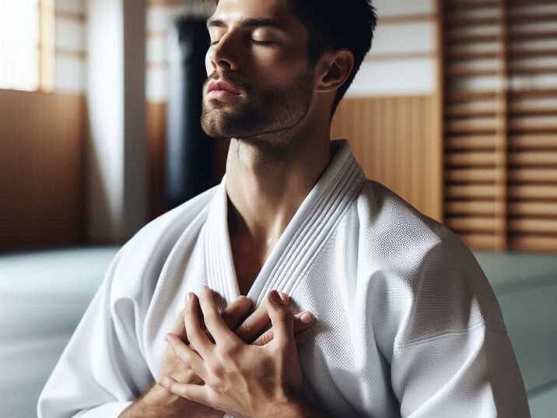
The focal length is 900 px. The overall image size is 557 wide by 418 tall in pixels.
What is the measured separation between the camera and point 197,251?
148 cm

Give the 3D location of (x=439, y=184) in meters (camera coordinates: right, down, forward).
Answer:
(1.90, -0.29, 10.61)

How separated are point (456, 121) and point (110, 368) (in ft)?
30.9

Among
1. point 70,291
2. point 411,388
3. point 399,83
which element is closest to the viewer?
point 411,388

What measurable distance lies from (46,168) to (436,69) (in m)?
4.81

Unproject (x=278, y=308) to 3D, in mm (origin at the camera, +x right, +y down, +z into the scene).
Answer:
(1, 143, 1284)

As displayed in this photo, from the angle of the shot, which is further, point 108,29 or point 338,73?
point 108,29

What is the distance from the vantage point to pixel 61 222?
1110 cm

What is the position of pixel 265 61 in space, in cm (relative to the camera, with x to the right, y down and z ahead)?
(-2, -22, 133)

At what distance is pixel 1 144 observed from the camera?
10.2 metres

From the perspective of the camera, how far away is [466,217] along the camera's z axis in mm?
10656

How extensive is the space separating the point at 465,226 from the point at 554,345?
568 cm

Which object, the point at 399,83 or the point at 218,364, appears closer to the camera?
the point at 218,364

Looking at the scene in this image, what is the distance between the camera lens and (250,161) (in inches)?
55.8

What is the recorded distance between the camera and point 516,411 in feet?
4.35

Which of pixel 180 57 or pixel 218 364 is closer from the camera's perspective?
pixel 218 364

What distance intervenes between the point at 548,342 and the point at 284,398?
4090mm

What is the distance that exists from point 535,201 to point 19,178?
6007 mm

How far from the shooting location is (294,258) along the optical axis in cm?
138

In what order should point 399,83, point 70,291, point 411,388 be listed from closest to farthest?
point 411,388
point 70,291
point 399,83

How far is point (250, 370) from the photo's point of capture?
1300 mm

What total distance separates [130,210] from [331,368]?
1018cm

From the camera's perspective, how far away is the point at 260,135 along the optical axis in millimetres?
1369
